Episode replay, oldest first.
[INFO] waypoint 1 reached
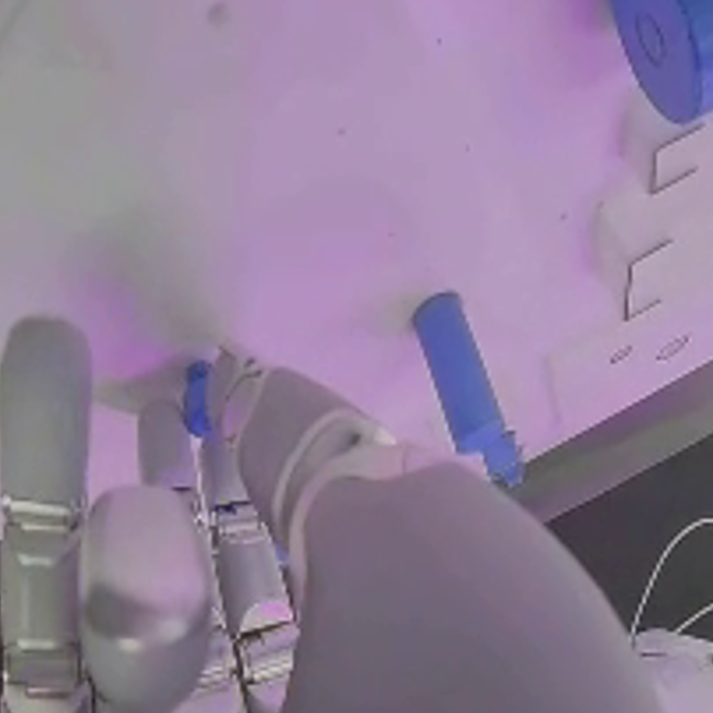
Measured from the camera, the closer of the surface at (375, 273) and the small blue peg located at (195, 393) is the small blue peg located at (195, 393).
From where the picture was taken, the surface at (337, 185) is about 4.7 inches away.
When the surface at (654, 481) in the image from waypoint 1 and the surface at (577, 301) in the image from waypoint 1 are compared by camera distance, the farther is the surface at (654, 481) in the image from waypoint 1.
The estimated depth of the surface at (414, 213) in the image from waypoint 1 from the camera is 5.4 inches.
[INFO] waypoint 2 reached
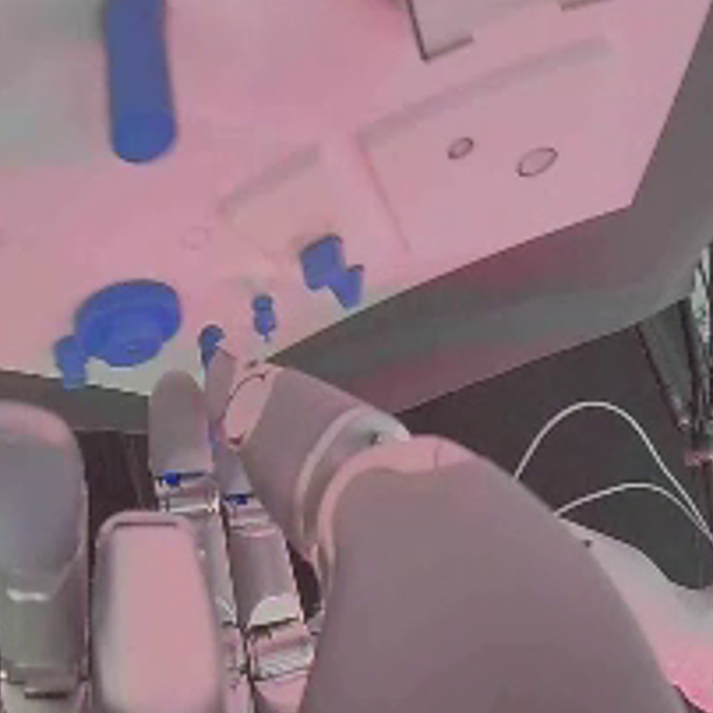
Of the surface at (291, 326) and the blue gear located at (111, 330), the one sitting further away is the surface at (291, 326).
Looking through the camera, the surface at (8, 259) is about 7.3 inches away.
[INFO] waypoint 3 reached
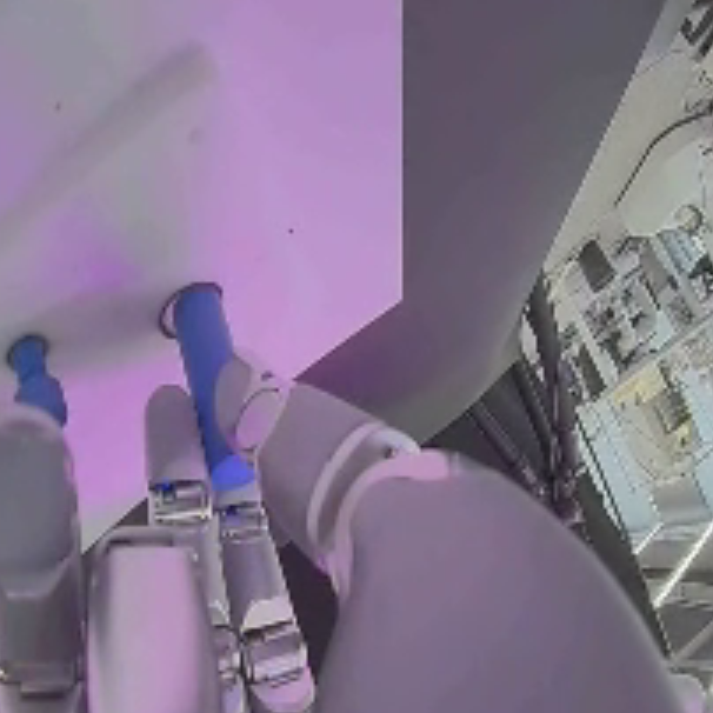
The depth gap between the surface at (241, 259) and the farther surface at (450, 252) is 4.0 inches.
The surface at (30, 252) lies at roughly 3.8 inches from the camera.
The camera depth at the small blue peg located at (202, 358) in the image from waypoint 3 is 5.2 inches.
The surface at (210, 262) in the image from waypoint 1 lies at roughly 4.9 inches from the camera.
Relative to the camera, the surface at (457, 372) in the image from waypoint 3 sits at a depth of 18.8 inches.
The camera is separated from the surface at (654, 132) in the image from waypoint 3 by 90.2 inches.
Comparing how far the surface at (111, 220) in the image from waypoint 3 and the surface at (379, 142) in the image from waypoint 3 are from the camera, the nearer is the surface at (111, 220) in the image from waypoint 3.
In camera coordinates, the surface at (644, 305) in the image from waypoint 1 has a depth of 6.9 inches.
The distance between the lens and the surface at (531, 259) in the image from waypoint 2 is 15.0 inches.
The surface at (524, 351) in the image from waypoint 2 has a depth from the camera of 25.8 inches.
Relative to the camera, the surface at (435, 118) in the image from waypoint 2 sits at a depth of 8.1 inches.
